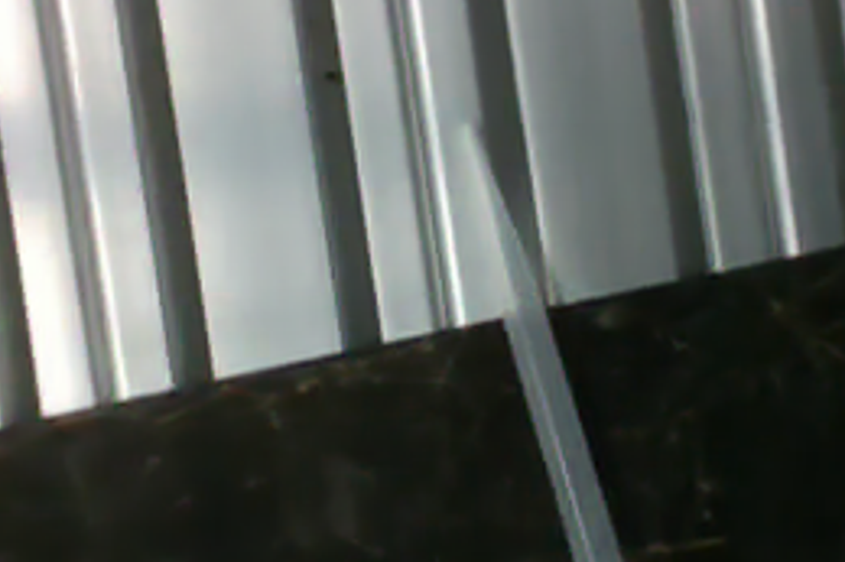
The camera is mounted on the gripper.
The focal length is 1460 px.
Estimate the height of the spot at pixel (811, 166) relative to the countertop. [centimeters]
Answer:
0.0 centimeters
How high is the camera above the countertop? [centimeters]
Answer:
34.1 centimeters
